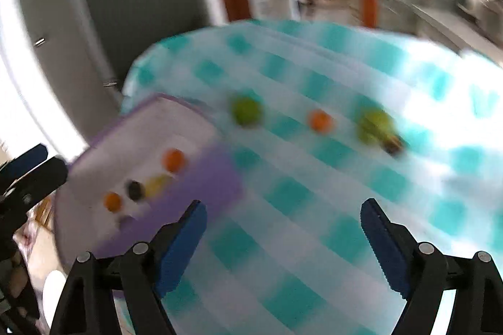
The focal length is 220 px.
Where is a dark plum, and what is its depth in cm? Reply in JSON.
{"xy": [134, 189], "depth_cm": 36.6}
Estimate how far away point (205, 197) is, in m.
0.293
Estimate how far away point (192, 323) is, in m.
0.214
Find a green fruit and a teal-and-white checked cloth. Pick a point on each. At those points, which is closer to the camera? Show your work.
Green fruit: at (246, 110), depth ≈ 45.6 cm
Teal-and-white checked cloth: at (319, 230), depth ≈ 30.3 cm
Compare the depths: 30.3 < 45.6
Closer: teal-and-white checked cloth
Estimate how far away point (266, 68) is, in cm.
51.4
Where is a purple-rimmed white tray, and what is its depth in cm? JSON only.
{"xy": [218, 179], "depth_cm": 29.9}
